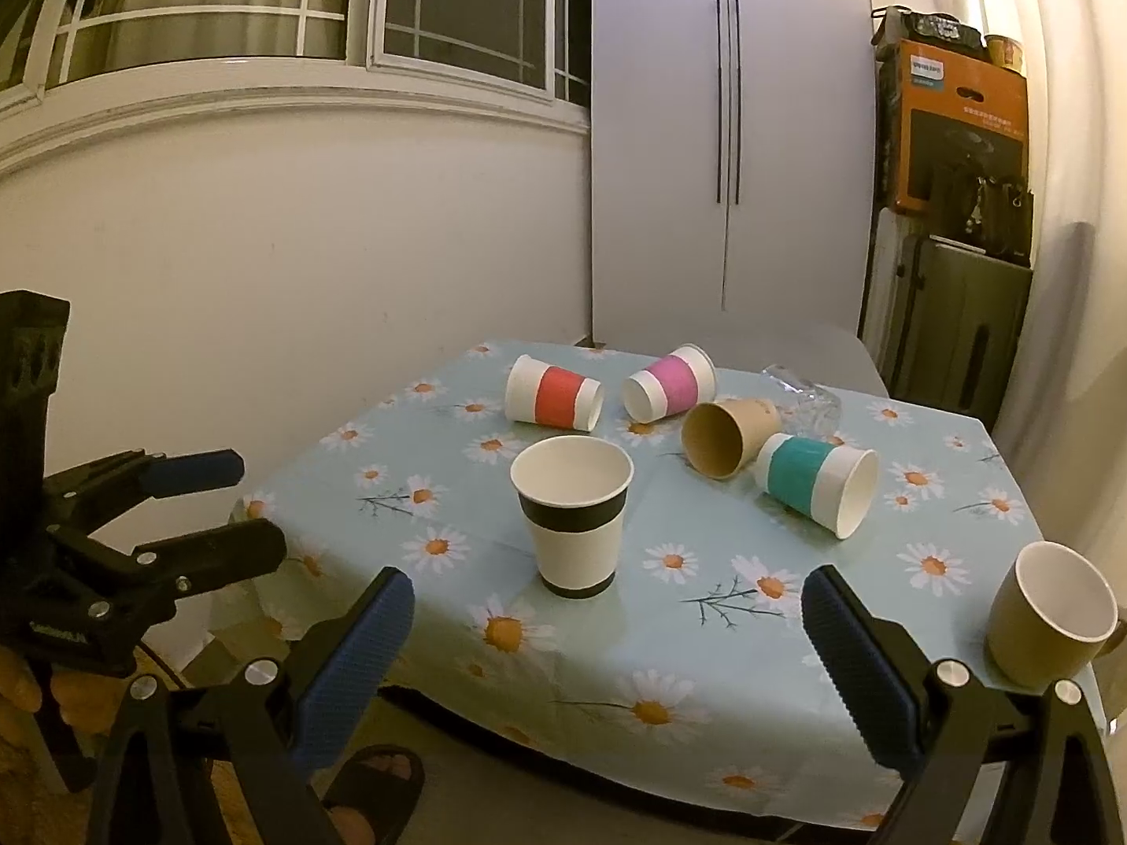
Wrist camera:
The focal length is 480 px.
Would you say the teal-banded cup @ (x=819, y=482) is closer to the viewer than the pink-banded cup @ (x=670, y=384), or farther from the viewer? Closer.
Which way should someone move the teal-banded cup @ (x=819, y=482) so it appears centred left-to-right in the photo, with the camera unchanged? Left.
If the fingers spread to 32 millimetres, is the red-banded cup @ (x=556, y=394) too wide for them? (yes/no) Yes.
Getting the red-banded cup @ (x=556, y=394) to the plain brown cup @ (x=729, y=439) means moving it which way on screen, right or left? Right.
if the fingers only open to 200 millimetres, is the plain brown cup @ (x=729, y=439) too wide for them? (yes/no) No.
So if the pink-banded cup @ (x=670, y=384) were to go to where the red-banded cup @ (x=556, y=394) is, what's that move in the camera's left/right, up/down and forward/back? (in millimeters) Left: 118 millimetres; down: 13 millimetres; back: 20 millimetres.
